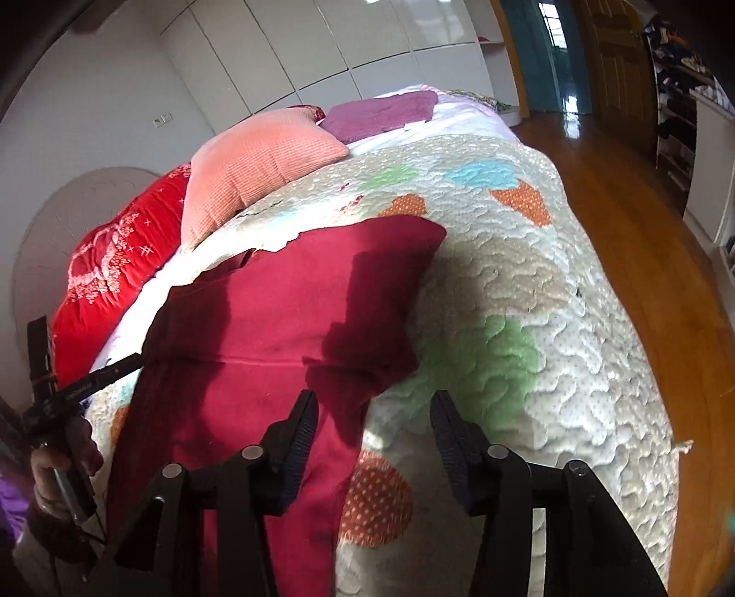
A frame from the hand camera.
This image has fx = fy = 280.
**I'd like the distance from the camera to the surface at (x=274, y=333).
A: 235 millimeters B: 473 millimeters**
A

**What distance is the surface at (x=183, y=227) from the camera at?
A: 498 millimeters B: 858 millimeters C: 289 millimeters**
A

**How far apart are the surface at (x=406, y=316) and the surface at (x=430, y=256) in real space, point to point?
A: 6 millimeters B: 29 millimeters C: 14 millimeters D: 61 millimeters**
D

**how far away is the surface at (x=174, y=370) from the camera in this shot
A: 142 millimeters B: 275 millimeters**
B

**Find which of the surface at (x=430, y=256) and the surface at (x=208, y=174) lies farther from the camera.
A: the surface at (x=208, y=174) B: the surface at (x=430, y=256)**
A

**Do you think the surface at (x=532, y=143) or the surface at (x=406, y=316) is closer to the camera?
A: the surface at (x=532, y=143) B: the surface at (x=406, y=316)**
B

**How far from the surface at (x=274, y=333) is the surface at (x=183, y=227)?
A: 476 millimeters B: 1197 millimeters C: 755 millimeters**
A

